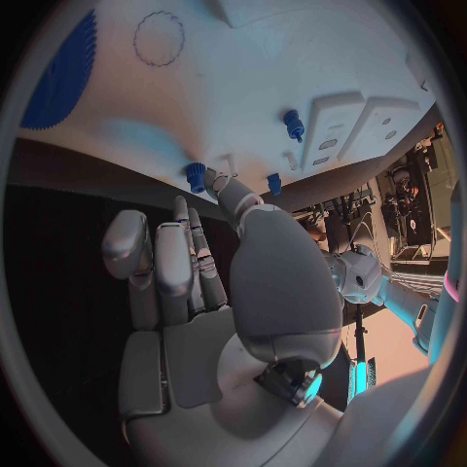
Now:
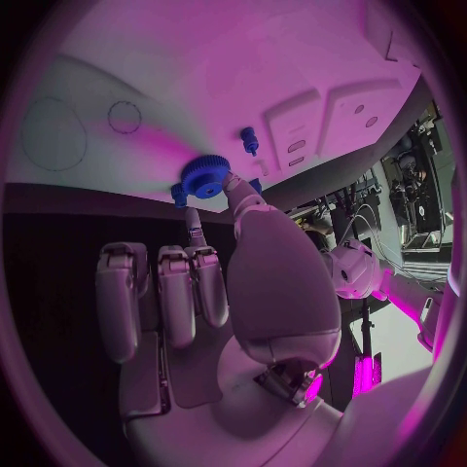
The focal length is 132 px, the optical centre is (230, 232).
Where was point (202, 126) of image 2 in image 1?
[252, 92]
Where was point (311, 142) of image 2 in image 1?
[340, 144]
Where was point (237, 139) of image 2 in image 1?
[279, 122]
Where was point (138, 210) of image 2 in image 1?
[138, 194]
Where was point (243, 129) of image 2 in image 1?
[288, 112]
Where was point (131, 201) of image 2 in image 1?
[132, 181]
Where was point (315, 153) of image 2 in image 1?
[337, 156]
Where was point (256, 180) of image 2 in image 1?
[276, 175]
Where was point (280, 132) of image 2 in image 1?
[322, 126]
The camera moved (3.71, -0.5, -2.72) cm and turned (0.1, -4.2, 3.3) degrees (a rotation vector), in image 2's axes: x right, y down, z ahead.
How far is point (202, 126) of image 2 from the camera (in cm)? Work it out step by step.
Match in image 1: (252, 92)
Lens distortion: too large to triangulate
Depth ≈ 9.2 cm
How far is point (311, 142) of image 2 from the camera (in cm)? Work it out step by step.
Match in image 1: (340, 144)
Lens distortion: too large to triangulate
Depth ≈ 13.3 cm
